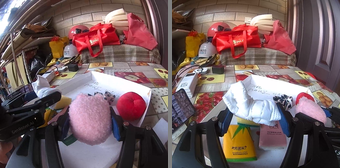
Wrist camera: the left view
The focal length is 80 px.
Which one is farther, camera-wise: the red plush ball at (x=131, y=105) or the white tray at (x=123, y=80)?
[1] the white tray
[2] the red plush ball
1
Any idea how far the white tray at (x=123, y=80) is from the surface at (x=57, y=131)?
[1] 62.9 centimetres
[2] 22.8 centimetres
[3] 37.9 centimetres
2
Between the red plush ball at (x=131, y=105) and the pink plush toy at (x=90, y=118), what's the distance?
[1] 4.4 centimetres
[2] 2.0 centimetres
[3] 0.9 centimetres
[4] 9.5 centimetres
4
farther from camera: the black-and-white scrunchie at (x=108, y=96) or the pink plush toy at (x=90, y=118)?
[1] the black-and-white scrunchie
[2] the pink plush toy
1
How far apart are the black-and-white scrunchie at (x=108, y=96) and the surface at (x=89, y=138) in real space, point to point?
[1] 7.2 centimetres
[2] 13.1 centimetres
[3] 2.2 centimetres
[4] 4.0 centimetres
2
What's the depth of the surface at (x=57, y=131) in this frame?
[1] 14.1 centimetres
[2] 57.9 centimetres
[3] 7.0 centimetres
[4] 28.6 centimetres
3
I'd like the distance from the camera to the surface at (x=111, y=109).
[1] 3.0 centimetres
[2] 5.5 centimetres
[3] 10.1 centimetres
3
